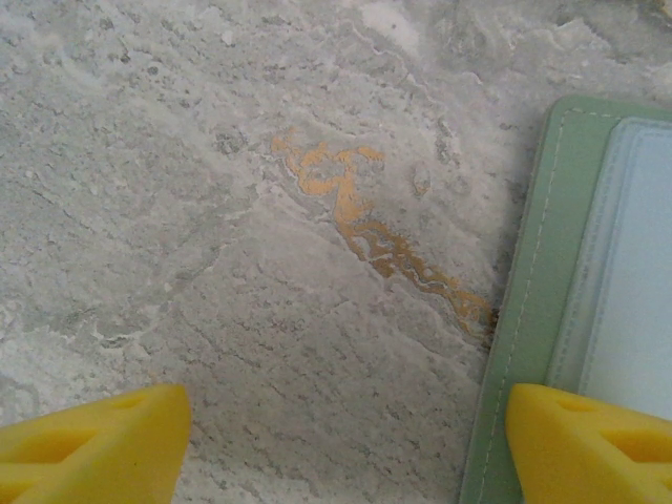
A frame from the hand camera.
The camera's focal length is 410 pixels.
(1) How far is the sage-green card holder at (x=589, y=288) from the end of the gripper fingers?
Solution: 6.1 centimeters
